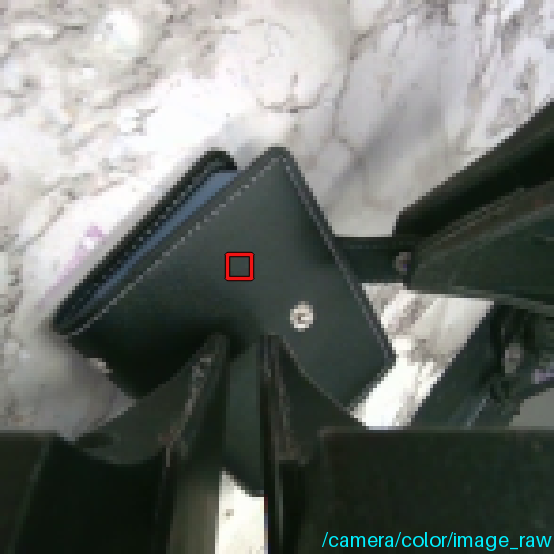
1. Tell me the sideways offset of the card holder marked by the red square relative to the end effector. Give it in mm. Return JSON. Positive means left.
{"left_mm": 2}
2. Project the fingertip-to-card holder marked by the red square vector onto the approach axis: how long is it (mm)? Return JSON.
{"estimate_mm": 18}
